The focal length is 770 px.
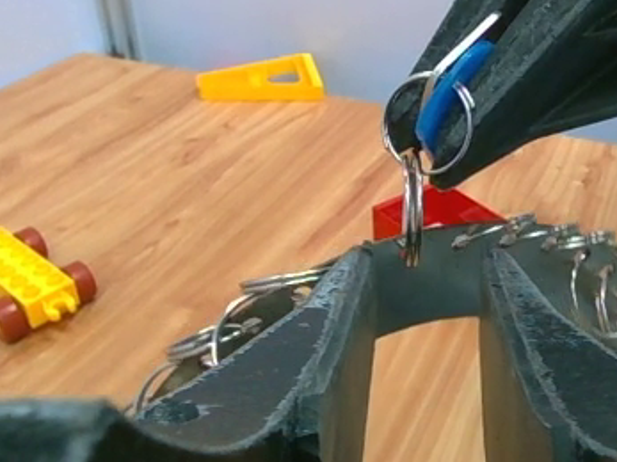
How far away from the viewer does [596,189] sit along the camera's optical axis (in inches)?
24.14

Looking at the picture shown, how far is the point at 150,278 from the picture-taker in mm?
561

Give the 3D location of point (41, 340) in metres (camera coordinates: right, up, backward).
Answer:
(-0.162, -0.066, -0.515)

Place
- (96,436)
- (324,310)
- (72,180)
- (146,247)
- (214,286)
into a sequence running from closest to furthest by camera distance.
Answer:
(96,436) < (324,310) < (214,286) < (146,247) < (72,180)

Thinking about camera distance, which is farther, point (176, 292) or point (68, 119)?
point (68, 119)

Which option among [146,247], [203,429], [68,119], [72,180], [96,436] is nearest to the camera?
[96,436]

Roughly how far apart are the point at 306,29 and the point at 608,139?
0.349 metres

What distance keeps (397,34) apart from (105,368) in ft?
1.541

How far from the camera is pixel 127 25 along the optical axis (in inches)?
38.07

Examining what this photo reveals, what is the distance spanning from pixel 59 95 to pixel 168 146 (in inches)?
7.31

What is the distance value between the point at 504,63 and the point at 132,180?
0.576 meters

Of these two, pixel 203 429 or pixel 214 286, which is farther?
pixel 214 286

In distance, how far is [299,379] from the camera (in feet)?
0.284

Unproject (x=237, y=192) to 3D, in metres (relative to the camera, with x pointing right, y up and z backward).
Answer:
(-0.056, 0.032, -0.651)

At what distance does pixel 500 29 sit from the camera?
135mm

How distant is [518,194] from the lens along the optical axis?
0.615m

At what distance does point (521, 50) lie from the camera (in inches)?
5.13

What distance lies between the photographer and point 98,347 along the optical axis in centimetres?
50.3

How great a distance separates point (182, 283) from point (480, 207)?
221 mm

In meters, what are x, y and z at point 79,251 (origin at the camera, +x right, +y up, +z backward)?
(-0.163, -0.013, -0.594)

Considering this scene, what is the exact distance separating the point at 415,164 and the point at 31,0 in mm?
832

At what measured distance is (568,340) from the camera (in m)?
0.095

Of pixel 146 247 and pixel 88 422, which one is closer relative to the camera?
pixel 88 422
